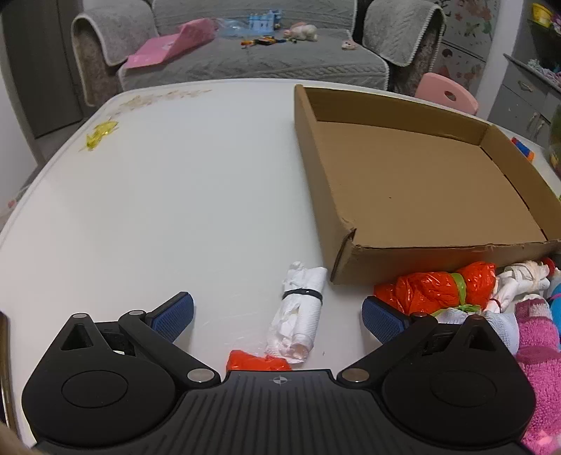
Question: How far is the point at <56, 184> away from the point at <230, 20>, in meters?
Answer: Roughly 1.321 meters in a straight line.

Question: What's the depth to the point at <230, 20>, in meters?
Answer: The camera is 0.998 meters from the point at <230, 20>.

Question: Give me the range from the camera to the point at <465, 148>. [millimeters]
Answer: Looks like 303 millimeters.

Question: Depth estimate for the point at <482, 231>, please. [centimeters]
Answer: Its depth is about 20.1 centimeters.

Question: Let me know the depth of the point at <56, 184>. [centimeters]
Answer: 22.8 centimeters.

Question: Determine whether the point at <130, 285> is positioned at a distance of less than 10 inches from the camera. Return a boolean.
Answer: true

